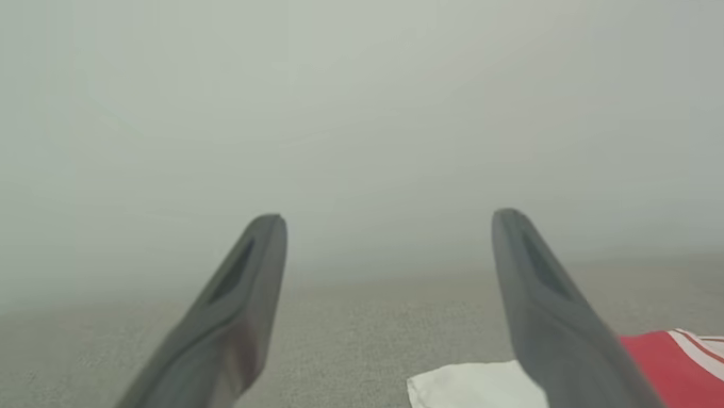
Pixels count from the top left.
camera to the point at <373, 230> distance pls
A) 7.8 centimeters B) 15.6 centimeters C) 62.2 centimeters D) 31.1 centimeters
C
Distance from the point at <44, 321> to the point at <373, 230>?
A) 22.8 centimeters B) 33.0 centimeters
B
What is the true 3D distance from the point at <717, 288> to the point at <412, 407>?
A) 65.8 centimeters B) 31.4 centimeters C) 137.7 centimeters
B
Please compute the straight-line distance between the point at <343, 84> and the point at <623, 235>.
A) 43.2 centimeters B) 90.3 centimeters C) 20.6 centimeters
A
